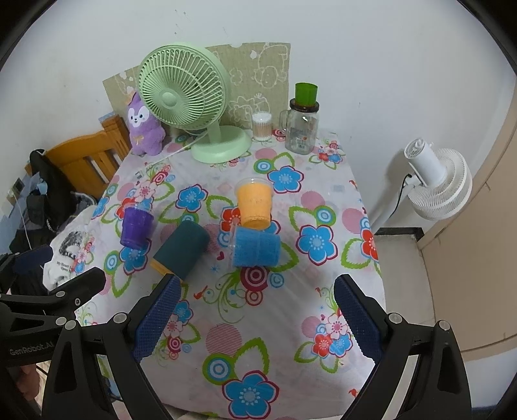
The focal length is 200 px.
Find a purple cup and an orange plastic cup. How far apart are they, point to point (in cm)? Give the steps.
Purple cup: pixel (137, 222), depth ≈ 34.5 cm
Orange plastic cup: pixel (254, 193), depth ≈ 35.4 cm
Gap in the image plane ≈ 23.8 cm
Depth gap = 35.4 - 34.5 = 0.9 cm
Total distance = √(gap in the image plane² + depth gap²) = √(23.8² + 0.9²) = 23.8 cm
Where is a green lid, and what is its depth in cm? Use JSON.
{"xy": [306, 92], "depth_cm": 37.4}
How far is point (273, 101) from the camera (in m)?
0.520
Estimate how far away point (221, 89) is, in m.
0.308
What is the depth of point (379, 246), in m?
1.140
